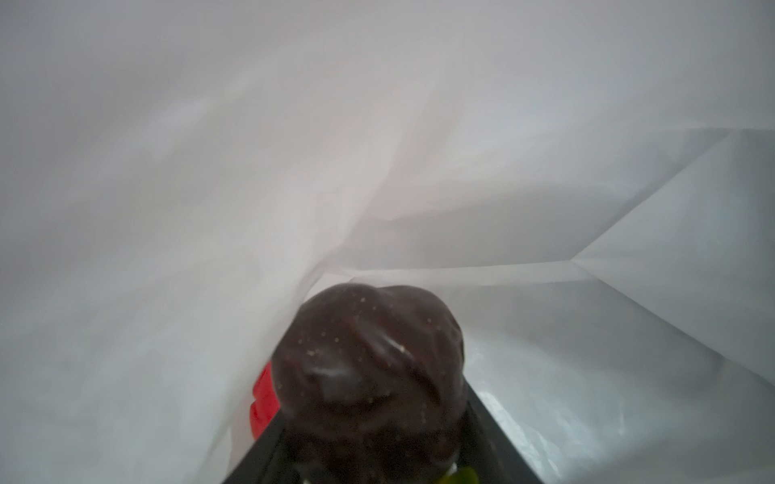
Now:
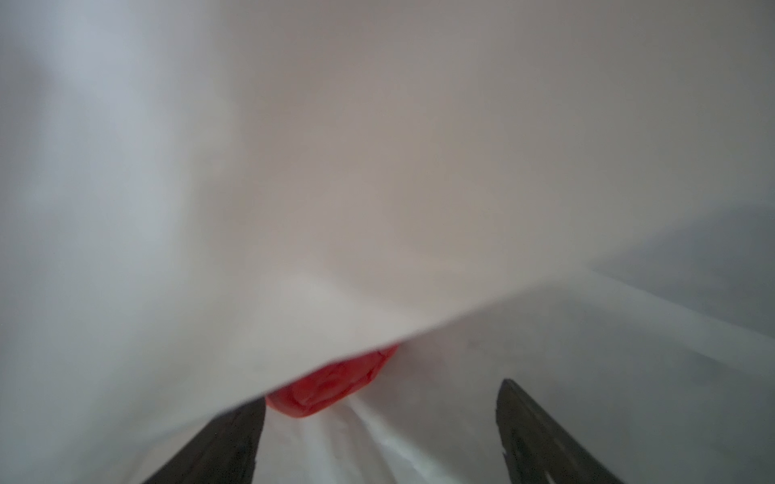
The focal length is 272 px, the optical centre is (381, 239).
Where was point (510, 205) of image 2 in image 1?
[399, 231]
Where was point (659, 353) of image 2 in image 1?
[464, 304]
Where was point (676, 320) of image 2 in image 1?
[471, 286]
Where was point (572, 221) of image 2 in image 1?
[429, 238]
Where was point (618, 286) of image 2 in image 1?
[449, 272]
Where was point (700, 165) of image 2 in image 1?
[484, 203]
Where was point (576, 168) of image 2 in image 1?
[431, 207]
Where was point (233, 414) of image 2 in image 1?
on the gripper
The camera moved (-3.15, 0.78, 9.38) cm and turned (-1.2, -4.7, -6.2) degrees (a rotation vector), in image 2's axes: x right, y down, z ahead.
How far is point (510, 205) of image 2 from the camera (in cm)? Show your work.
Match in image 1: (399, 231)
Lens distortion: small
With the camera's turn undone = (399, 231) rotated by (1.2, 4.7, 6.2) degrees = (423, 228)
Disparity in x = 423 - 510 = -87 px
Pixels from centre = 423 - 381 = 42 px
Depth = (focal length · move right - pixels from centre · move ahead) / disparity = (272 · (-3.15) - 42 · 9.38) / (-87) = (-856.8 - 393.96) / (-87) = -1250.76 / (-87) = 14.4 cm
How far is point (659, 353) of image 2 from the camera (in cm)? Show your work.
Match in image 1: (464, 304)
Lens distortion: small
With the camera's turn undone = (464, 304) rotated by (1.2, 4.7, 6.2) degrees = (481, 310)
Disparity in x = 481 - 659 = -178 px
Pixels from centre = 481 - 381 = 100 px
Depth = (focal length · move right - pixels from centre · move ahead) / disparity = (272 · (-3.15) - 100 · 9.38) / (-178) = (-856.8 - 938) / (-178) = -1794.8 / (-178) = 10.1 cm
